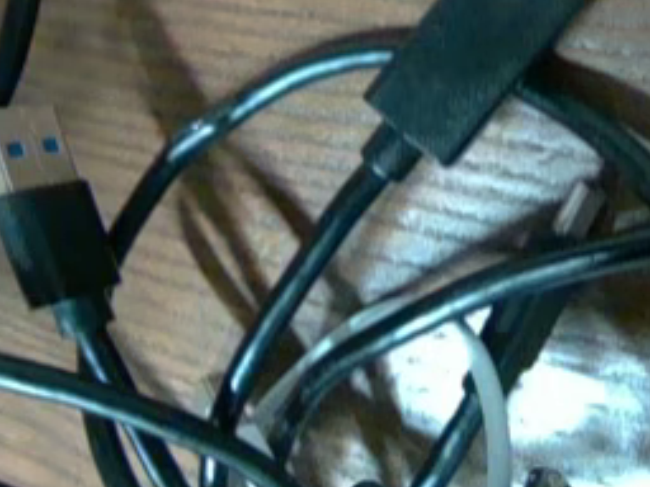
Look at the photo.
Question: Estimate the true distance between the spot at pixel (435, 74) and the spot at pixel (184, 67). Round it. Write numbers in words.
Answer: Two inches

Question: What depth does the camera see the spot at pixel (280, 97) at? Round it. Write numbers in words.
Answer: Five inches

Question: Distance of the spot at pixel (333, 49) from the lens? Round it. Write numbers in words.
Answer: Five inches

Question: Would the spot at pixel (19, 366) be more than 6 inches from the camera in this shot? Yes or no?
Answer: No

